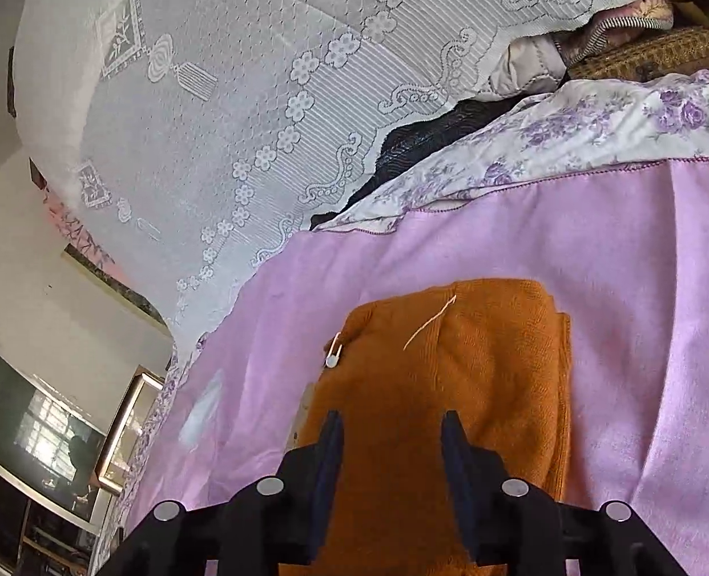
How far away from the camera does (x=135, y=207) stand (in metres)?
0.723

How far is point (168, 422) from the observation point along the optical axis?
2.208 ft

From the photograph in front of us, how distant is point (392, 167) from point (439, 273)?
298 millimetres

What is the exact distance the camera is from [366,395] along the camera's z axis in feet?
0.549

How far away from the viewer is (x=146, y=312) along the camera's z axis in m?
1.569

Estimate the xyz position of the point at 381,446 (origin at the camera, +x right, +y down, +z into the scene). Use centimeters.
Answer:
(1.1, 6.9, 14.3)

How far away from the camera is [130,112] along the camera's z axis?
520mm

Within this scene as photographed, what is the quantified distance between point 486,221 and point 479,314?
11.1 cm

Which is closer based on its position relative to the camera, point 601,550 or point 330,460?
point 601,550

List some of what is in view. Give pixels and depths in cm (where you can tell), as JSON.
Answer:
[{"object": "floral purple-and-white sheet", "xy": [676, 115]}, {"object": "wicker basket", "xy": [704, 45]}, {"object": "garment", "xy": [475, 354], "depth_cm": 14.7}, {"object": "cabinet", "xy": [19, 428]}]

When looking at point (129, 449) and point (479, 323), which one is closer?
point (479, 323)

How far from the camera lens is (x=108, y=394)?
1.370 m

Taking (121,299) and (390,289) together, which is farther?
(121,299)

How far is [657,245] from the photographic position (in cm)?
12.5

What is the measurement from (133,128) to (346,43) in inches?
18.19

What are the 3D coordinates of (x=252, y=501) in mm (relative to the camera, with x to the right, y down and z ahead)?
(-25, 49, 69)

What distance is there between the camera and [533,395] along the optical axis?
0.121 m

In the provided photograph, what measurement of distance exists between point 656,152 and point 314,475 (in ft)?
0.778
